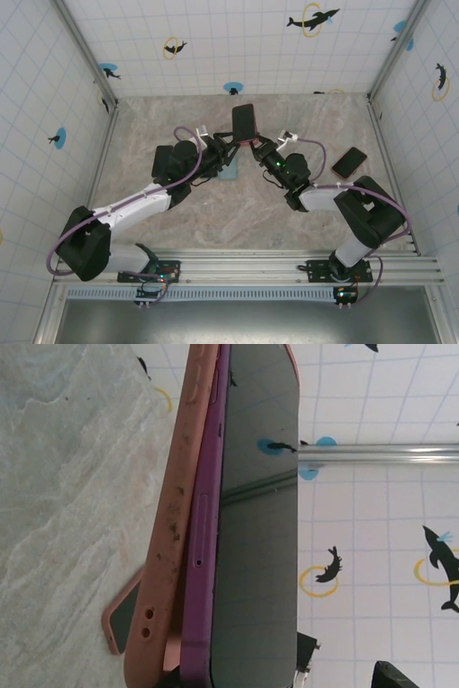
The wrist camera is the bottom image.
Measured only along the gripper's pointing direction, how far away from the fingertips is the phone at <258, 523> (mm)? 37
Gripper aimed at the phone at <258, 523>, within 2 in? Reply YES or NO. YES
